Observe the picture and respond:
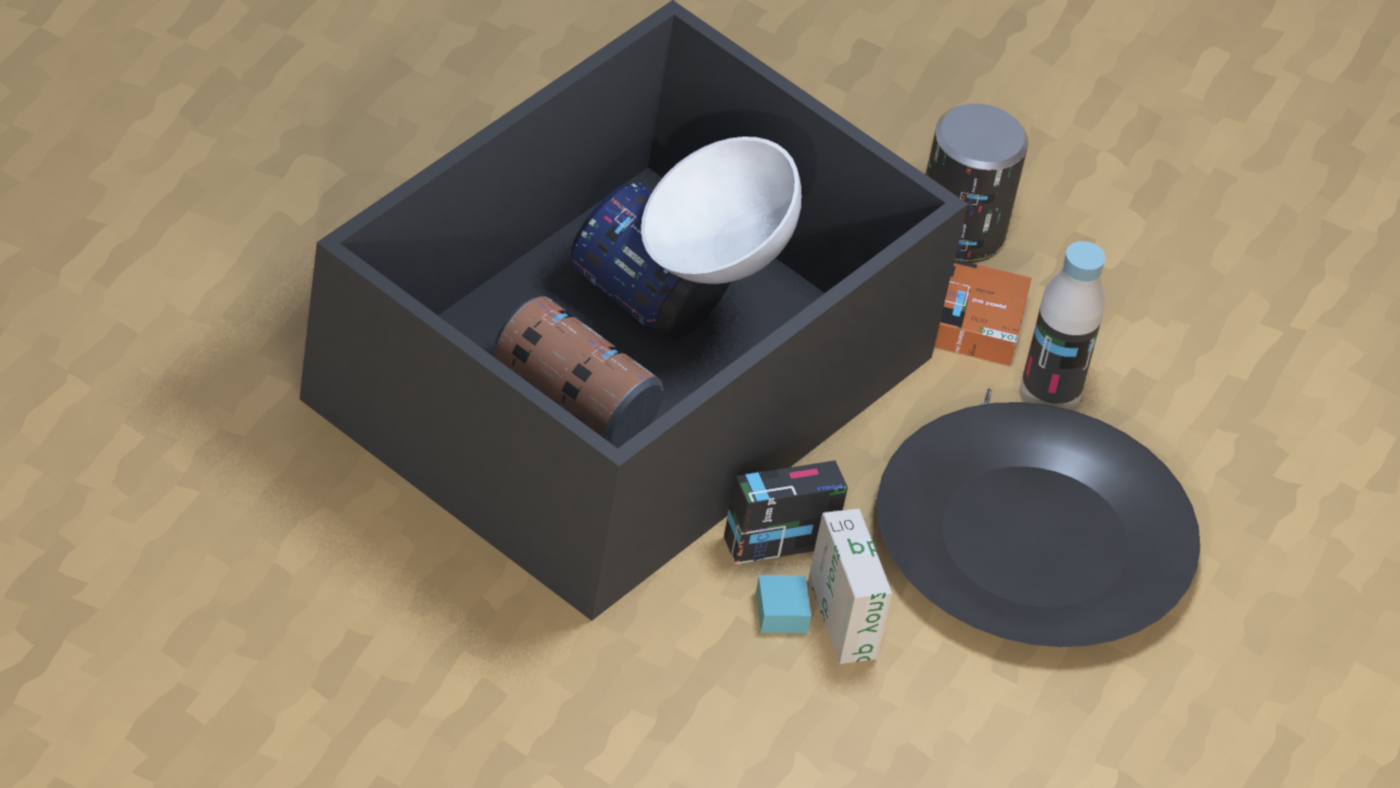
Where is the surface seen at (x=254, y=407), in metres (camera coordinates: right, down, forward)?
(-0.337, 0.010, 4.013)

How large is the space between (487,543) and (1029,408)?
0.447m

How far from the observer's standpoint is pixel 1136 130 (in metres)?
4.353

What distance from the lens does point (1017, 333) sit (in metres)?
4.134

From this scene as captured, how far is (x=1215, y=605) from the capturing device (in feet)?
13.131

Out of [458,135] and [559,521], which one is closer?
[559,521]

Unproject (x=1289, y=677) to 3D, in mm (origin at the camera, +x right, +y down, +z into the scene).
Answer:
(440, 212, 3962)

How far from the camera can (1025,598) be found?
3.977 m

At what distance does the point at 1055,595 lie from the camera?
156.80 inches

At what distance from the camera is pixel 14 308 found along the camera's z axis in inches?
159.51

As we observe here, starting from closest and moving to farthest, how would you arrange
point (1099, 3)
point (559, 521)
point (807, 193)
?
point (559, 521) < point (807, 193) < point (1099, 3)

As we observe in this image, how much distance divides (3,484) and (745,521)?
0.550 metres

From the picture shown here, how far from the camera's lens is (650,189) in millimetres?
4227

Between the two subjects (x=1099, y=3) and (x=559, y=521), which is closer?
(x=559, y=521)

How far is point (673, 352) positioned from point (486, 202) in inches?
7.47

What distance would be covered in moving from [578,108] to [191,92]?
0.348 m

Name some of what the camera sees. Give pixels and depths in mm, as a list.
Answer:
- plate (1038, 524): 4030 mm

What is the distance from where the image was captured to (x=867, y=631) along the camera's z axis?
3.892 metres
